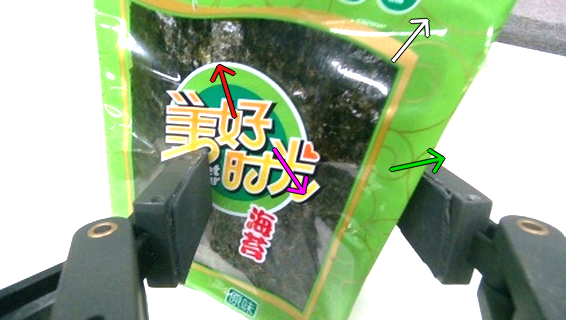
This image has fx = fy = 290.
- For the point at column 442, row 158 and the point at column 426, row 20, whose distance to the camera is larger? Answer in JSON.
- {"answer": "point at column 442, row 158"}
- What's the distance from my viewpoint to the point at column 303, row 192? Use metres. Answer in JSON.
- {"answer_m": 0.075}
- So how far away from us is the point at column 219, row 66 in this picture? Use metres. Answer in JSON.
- {"answer_m": 0.075}
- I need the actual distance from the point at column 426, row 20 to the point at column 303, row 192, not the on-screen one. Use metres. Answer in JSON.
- {"answer_m": 0.049}
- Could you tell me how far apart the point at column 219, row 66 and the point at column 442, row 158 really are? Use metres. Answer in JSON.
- {"answer_m": 0.104}
